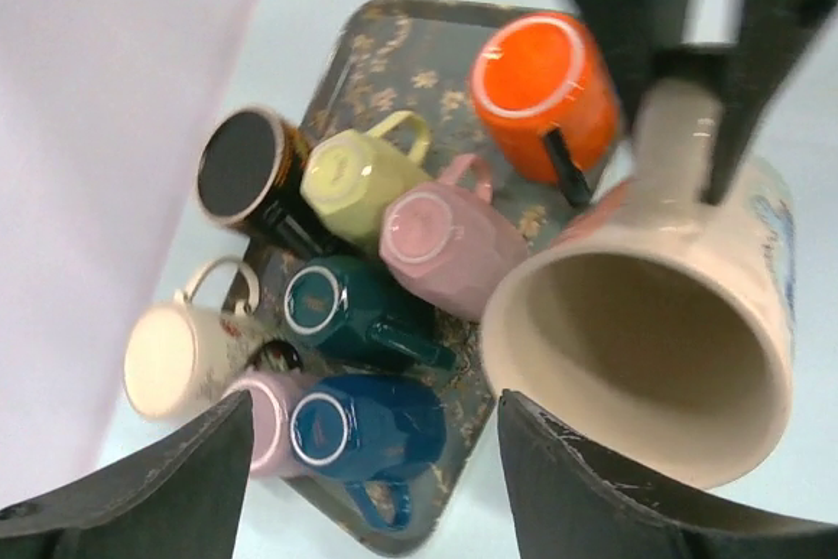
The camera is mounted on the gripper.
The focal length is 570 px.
Q1. If a cord tied at the lens exactly reached the cream mug located at (648, 330), would it be too short for the dark mug located at (363, 428)?
A1. Yes.

Q2. If the cream mug located at (648, 330) is to end up where the dark mug located at (363, 428) is now, must it go right or left in the camera view?
A2. Left.

Q3. If a spotlight sweeping sideways lit the cream mug located at (648, 330) first and then the faceted pink mug located at (450, 247), which way was it moving, right or left?
A3. Left.

Q4. Suppose a leash fixed at the camera lets a toy go as far as the cream mug located at (648, 330) at most. Could the toy get to the faceted pink mug located at (450, 247)?
A4. No.

Q5. Picture this frame reflected across its vertical center line. On which side of the dark mug located at (363, 428), left or right, does the orange mug located at (542, 93) land?
A5. Left.

